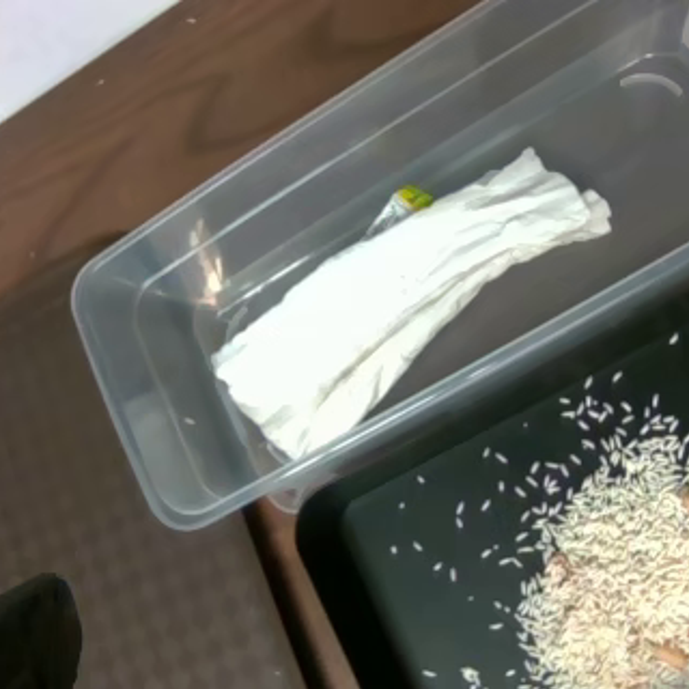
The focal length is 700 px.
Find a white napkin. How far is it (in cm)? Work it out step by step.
Pixel: (313, 364)
Edges: (247, 414), (560, 175)
Apparent size = sqrt((560 - 247)**2 + (414 - 175)**2) = 394 px
Real size ~ 19.5 cm
Depth = focal length * real size / apparent size = 700 * 19.5 / 394 = 34.6 cm
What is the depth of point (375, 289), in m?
0.341
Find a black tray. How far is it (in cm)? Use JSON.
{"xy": [412, 616], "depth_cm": 36.5}
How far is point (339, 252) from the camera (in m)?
0.345
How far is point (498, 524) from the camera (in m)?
0.357
